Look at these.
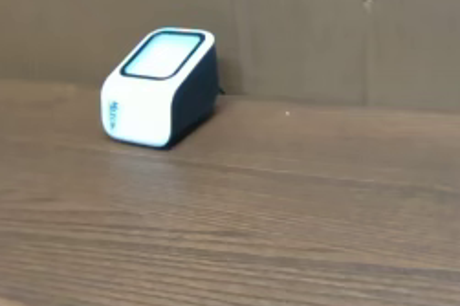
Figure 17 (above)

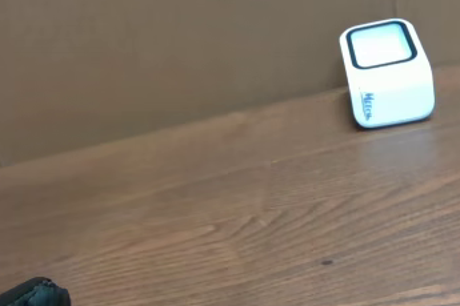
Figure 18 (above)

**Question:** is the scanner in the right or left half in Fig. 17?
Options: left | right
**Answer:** left

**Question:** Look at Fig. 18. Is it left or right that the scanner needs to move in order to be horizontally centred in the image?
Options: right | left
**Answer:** left

